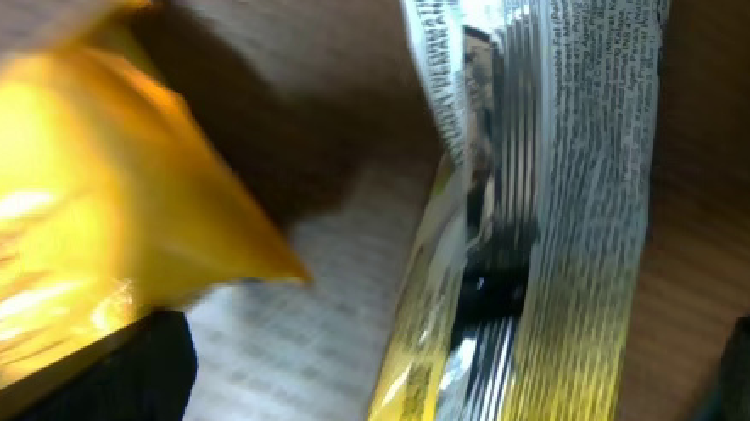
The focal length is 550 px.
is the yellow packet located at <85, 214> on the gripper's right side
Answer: no
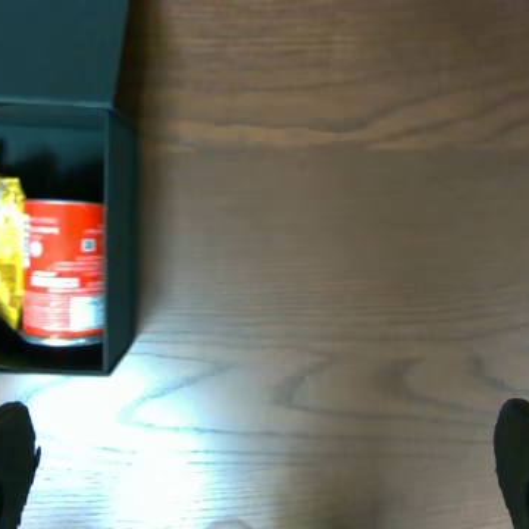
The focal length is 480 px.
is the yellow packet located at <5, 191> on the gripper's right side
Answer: no
